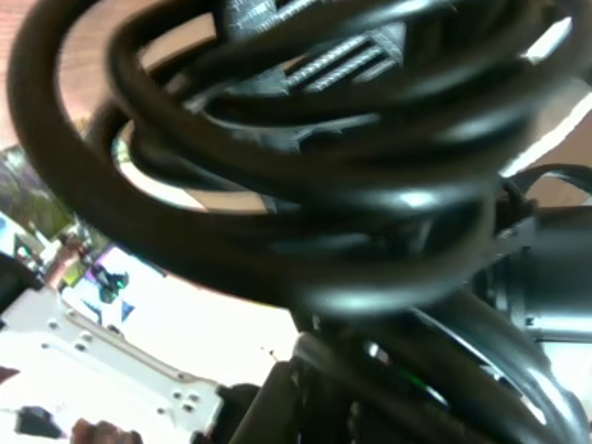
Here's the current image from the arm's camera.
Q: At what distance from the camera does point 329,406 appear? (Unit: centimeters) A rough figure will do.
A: Somewhere near 8cm.
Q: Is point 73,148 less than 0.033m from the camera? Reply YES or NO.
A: NO
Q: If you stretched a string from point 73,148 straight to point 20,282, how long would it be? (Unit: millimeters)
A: The distance is about 422mm.
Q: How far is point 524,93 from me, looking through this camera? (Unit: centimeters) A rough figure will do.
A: I'd say 8cm.
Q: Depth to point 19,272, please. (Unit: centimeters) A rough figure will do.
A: Somewhere near 45cm.
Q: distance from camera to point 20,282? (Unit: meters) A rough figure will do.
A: I'd say 0.44m.
